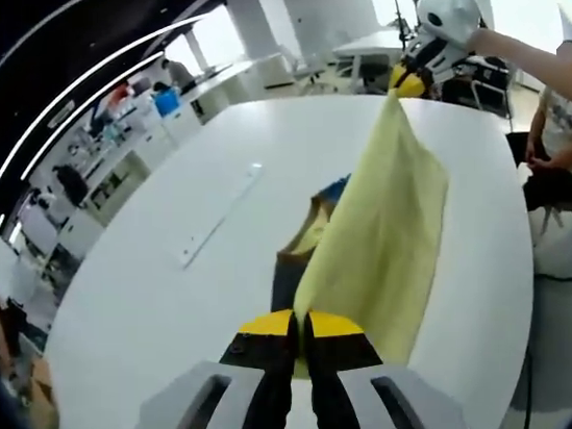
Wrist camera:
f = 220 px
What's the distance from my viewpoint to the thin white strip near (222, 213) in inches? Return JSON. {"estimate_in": 17.7}
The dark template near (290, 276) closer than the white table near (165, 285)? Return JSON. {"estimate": true}
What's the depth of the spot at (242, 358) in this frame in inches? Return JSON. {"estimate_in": 2.7}
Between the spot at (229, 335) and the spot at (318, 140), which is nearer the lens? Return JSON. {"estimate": "spot at (229, 335)"}
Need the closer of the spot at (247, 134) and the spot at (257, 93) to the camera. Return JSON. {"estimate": "spot at (247, 134)"}
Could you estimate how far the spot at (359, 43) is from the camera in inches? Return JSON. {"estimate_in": 68.8}
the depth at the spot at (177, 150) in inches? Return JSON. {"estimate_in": 34.0}
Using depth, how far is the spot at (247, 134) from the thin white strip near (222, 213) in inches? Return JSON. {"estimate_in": 13.8}
